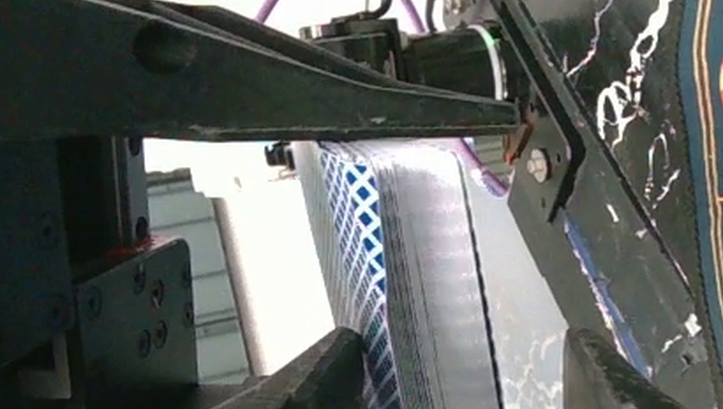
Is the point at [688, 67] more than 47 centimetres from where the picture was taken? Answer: No.
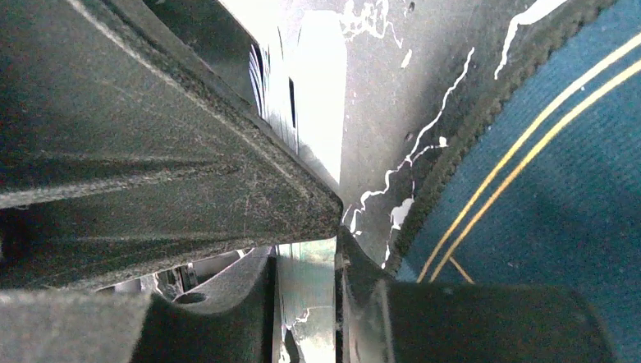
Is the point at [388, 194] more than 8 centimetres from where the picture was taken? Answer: Yes.
